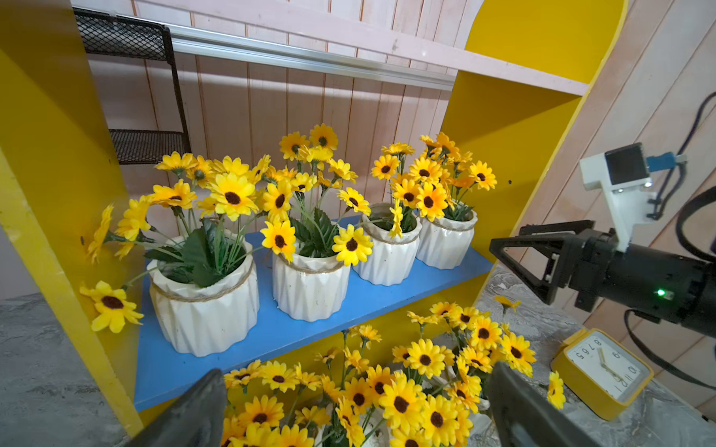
### What's the distance from my viewpoint to the yellow clock near (600, 373), in millimetres?
Somewhere near 447 millimeters.

### Estimate depth: the surface at (327, 389). In millimetres, please.
That's 255 millimeters.

### Give me the depth of the surface at (441, 84). In millimetres, please.
627 millimeters or so.

